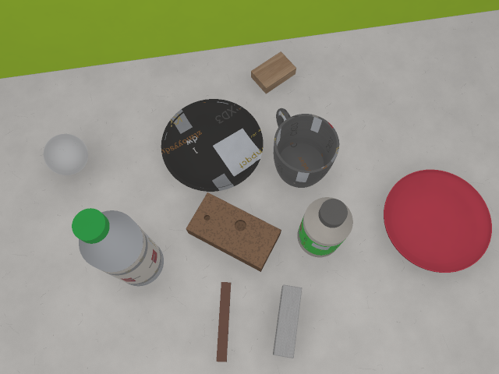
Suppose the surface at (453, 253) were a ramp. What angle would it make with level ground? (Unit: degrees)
0°

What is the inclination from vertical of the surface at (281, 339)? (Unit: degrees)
90°

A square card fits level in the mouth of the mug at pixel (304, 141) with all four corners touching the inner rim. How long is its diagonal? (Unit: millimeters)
76 mm

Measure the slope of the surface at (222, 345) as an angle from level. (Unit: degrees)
1°

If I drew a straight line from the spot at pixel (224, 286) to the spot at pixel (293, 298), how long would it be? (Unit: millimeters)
90 mm

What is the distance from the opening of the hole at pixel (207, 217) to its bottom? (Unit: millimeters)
6 mm

